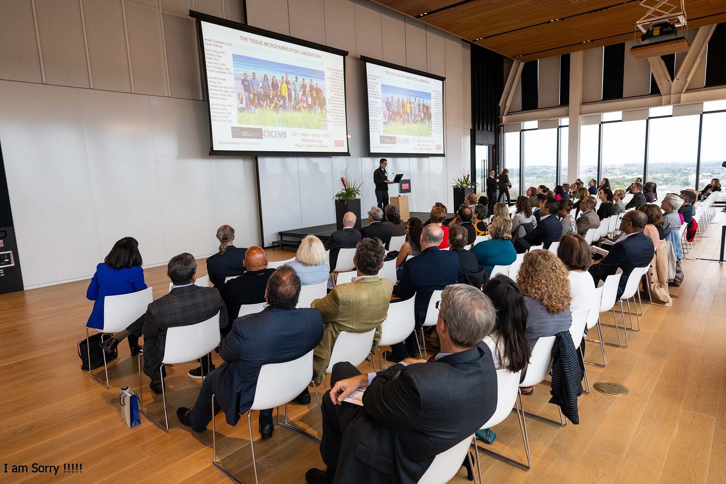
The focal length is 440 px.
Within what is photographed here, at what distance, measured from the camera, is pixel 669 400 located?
3.21 m

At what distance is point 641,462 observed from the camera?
2.54 m

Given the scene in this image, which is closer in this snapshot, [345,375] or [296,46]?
[345,375]

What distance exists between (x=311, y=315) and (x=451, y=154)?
1405 centimetres

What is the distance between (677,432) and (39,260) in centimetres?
848

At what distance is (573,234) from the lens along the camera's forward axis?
3.32 meters

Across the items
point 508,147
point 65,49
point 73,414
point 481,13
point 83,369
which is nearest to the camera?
point 73,414

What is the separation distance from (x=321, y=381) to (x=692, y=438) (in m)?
2.38

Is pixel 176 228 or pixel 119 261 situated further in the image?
pixel 176 228

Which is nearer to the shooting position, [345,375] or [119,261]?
[345,375]

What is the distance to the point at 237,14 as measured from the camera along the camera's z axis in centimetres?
928

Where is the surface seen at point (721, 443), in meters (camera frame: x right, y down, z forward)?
(2.20, 1.24, 2.70)

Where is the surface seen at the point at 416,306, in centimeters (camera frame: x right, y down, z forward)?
(47, 56, 380)

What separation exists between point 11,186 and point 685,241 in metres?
12.5

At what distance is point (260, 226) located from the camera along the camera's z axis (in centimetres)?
1009

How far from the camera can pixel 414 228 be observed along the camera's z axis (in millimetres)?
4949

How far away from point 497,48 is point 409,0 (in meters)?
5.82

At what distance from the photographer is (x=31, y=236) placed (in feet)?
23.0

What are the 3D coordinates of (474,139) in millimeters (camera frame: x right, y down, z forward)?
(4342, -3969, 17047)

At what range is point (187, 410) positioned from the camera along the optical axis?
312 centimetres

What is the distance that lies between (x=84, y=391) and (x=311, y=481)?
7.94 ft

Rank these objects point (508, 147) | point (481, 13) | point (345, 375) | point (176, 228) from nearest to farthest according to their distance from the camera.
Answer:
1. point (345, 375)
2. point (176, 228)
3. point (481, 13)
4. point (508, 147)

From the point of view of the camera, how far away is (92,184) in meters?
7.57
